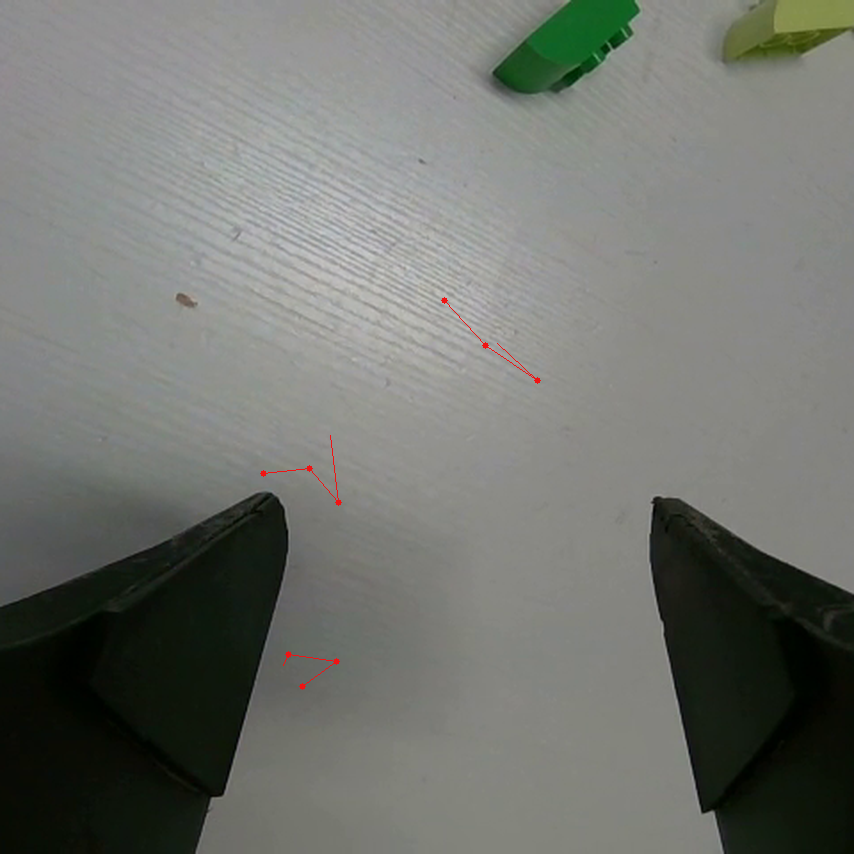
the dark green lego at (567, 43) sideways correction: right 1.2in
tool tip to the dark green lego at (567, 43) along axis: 7.3in
